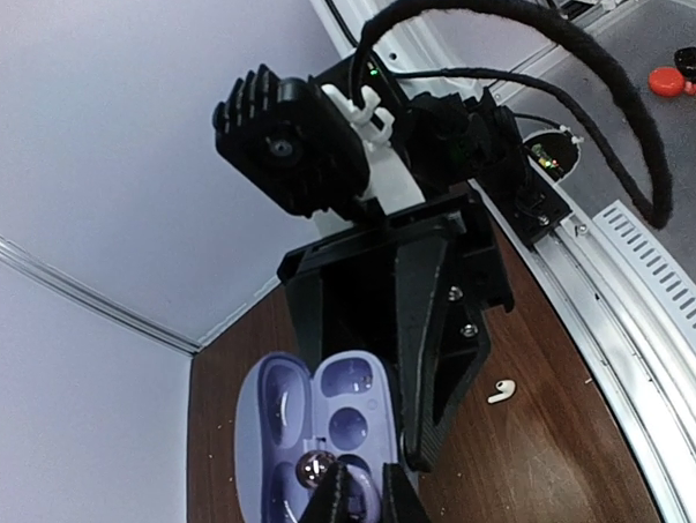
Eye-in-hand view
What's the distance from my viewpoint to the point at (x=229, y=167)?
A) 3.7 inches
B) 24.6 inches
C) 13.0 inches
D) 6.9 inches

B) 24.6 inches

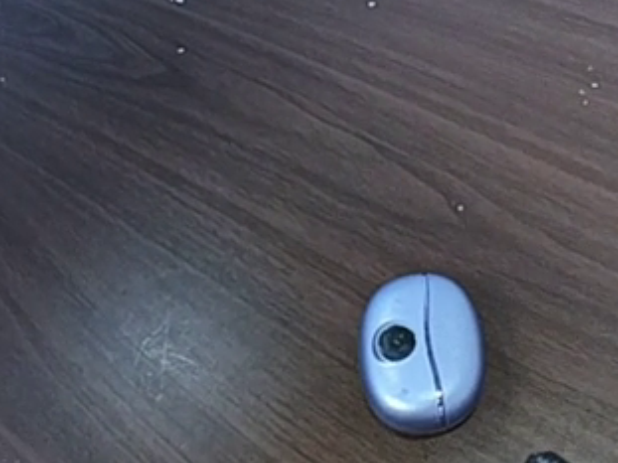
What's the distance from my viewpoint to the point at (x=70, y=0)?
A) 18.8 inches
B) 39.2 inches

A) 18.8 inches

